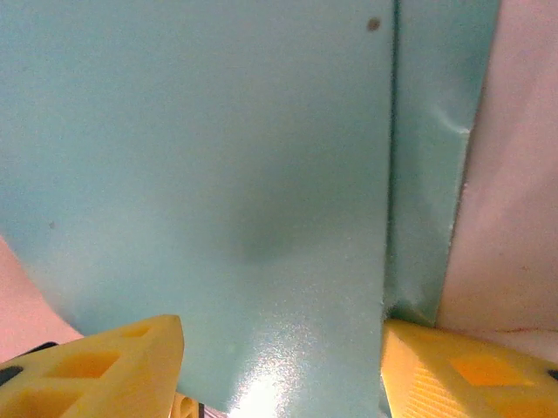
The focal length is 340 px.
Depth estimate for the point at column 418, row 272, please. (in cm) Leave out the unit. 7.3
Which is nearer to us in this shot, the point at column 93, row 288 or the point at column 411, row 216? point at column 411, row 216
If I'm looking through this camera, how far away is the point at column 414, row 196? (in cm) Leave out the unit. 6.4
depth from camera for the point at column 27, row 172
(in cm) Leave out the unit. 14.4
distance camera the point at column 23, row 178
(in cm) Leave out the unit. 14.9
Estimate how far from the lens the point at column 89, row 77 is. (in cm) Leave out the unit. 9.6
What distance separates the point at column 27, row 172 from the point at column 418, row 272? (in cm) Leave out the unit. 15.7
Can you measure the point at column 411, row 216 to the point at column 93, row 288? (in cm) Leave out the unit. 16.4
